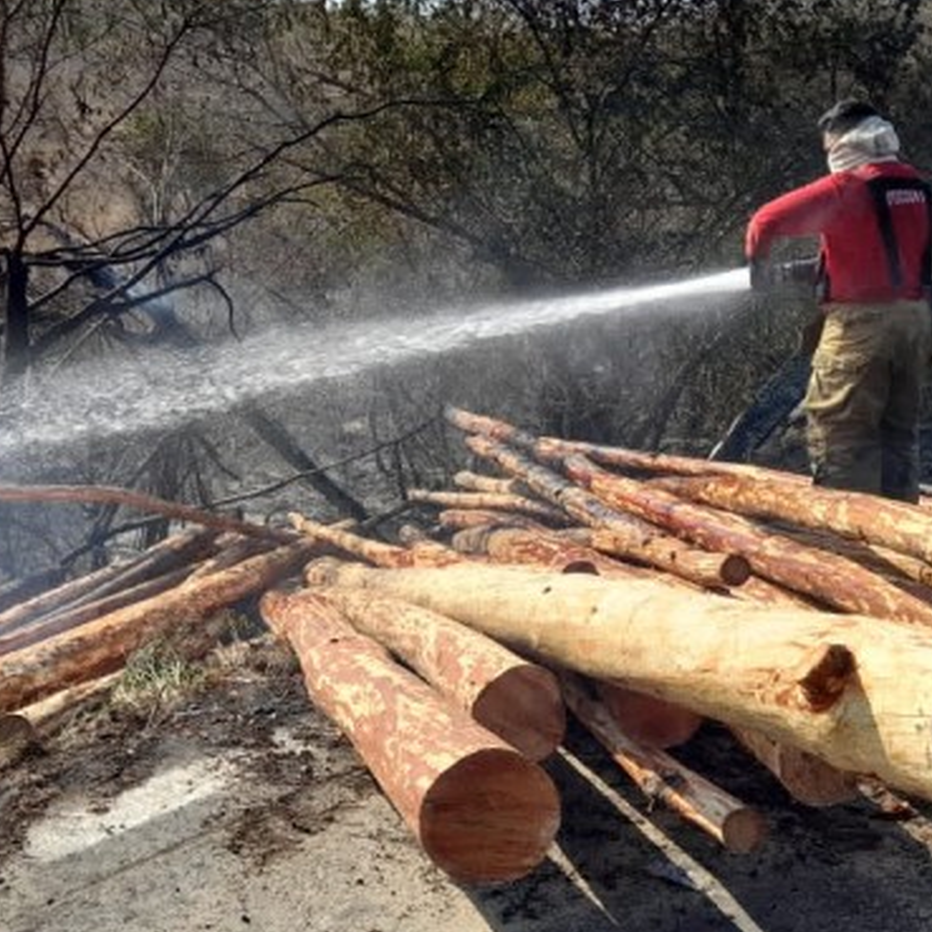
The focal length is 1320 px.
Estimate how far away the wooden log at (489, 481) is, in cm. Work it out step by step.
Edge pixels: (454, 477), (517, 491)
Actual size ≈ 36.4 cm
Size in the image = √((517 - 454)² + (491 - 477)²) = 65 px
Depth = focal length × actual size / size in the image = 1320 × 36.4 / 65 = 739.2 cm
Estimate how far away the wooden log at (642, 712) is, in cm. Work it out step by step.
Edge pixels: (595, 687), (700, 729)
Actual size ≈ 34.5 cm
Size in the image = √((700 - 595)² + (729 - 687)²) = 113 px
Depth = focal length × actual size / size in the image = 1320 × 34.5 / 113 = 403.0 cm
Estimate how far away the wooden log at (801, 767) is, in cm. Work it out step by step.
Edge pixels: (730, 729), (861, 794)
Actual size ≈ 39.8 cm
Size in the image = √((861 - 730)² + (794 - 729)²) = 146 px
Depth = focal length × actual size / size in the image = 1320 × 39.8 / 146 = 359.8 cm
